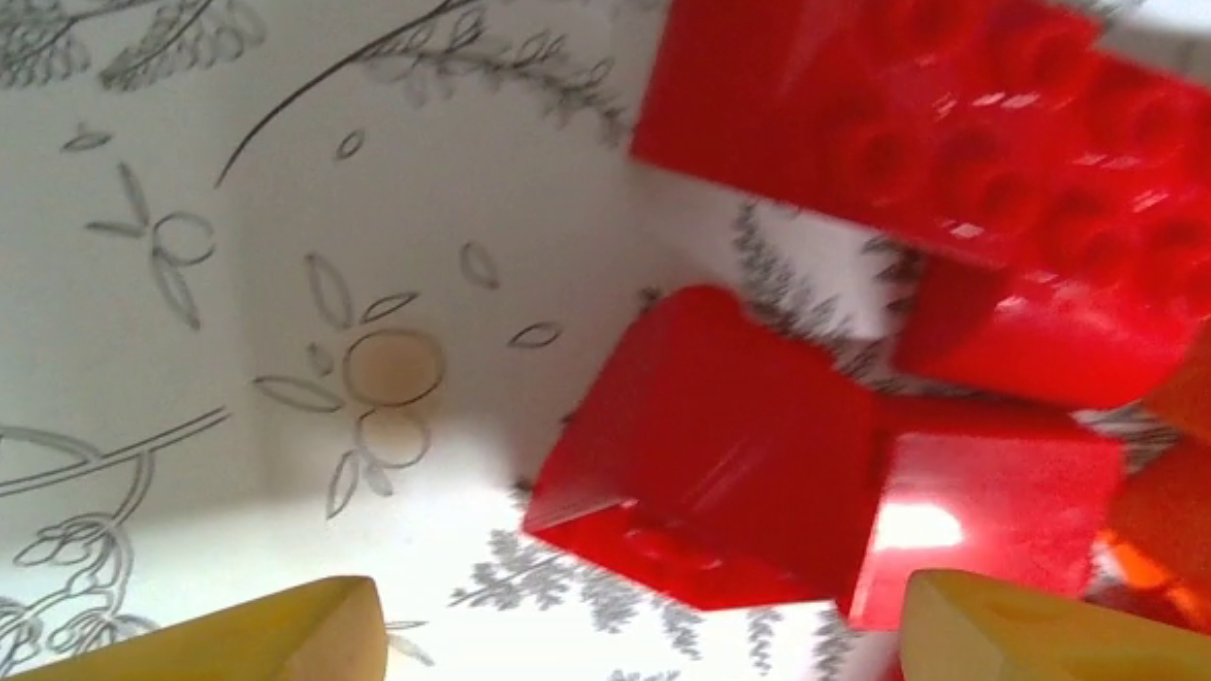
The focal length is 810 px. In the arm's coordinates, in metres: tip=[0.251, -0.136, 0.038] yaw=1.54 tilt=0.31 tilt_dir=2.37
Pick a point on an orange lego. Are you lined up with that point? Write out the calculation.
Orange lego: at (1193, 539)
Going straight down, the gripper lands at: (621, 547)
Gap right in the picture ≈ 0.088 m
Gap up in the picture ≈ -0.008 m
Picture right, in the arm's axes = (cos(yaw), sin(yaw)) = (cos(1.54), sin(1.54)) = (0.031, 1.000)
Picture up, in the arm's axes = (-sin(yaw), cos(yaw)) = (-1.000, 0.031)
Move = gap right × picture right + gap up × picture up = 0.088 × (0.031, 1.000) + (-0.008) × (-1.000, 0.031) = (0.011, 0.088) m
Target = tip + move = (0.251, -0.136) + (0.011, 0.088) = (0.262, -0.048) m
Length of the move = √(0.011² + 0.088²) = 0.089 m
Lined up (within 0.02 m)? 0.089 ≥ 0.02, so no
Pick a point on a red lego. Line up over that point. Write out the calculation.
Red lego: at (727, 469)
Going straight down, the gripper lands at: (621, 547)
Gap right in the picture ≈ 0.010 m
Gap up in the picture ≈ 0.015 m
Picture right, in the arm's axes = (cos(yaw), sin(yaw)) = (cos(1.54), sin(1.54)) = (0.031, 1.000)
Picture up, in the arm's axes = (-sin(yaw), cos(yaw)) = (-1.000, 0.031)
Move = gap right × picture right + gap up × picture up = 0.010 × (0.031, 1.000) + 0.015 × (-1.000, 0.031) = (-0.015, 0.010) m
Target = tip + move = (0.251, -0.136) + (-0.015, 0.010) = (0.236, -0.126) m
Length of the move = √((-0.015)² + 0.010²) = 0.018 m
Lined up to begin with (within 0.02 m)? 0.018 < 0.02, so yes
